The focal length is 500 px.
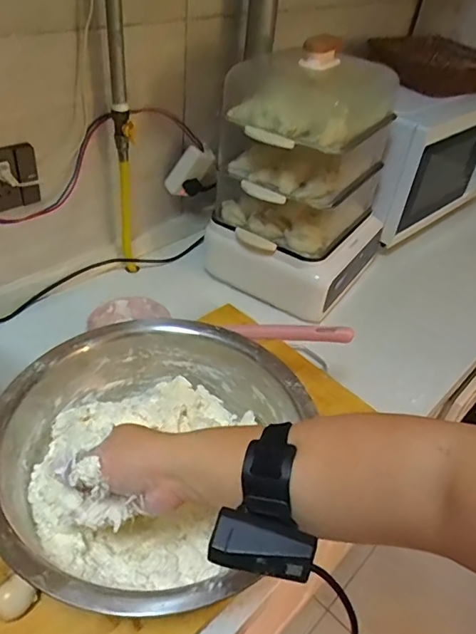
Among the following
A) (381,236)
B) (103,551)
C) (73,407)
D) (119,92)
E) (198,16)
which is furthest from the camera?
(381,236)

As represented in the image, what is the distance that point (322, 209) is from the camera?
2.552ft

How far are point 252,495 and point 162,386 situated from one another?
1.047ft

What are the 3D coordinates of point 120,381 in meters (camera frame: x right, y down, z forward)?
(-0.155, 0.085, 0.661)

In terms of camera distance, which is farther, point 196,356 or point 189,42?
point 189,42

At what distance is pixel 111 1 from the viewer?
0.663 meters

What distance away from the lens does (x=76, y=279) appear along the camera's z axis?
909 millimetres

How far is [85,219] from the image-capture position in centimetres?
87.0

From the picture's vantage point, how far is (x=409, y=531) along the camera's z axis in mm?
337

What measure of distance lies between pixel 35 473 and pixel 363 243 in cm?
68.5

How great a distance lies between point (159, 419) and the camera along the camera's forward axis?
0.598 metres

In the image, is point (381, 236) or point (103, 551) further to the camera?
point (381, 236)

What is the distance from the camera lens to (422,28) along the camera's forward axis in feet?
6.167

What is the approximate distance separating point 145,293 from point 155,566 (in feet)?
1.922

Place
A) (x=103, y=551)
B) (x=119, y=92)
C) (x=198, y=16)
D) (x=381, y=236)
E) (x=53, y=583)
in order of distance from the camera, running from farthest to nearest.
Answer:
(x=381, y=236), (x=198, y=16), (x=119, y=92), (x=103, y=551), (x=53, y=583)

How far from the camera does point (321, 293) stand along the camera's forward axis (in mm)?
834

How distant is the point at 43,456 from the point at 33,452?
20 mm

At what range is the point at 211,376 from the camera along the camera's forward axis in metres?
0.673

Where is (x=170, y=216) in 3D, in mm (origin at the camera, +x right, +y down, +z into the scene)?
(-137, -203, 1013)

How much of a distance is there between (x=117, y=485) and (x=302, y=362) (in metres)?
0.431

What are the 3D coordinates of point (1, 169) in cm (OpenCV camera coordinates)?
(-33.1, -20.7, 69.8)

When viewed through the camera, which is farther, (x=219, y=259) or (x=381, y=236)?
(x=381, y=236)

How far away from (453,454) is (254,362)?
0.334 metres
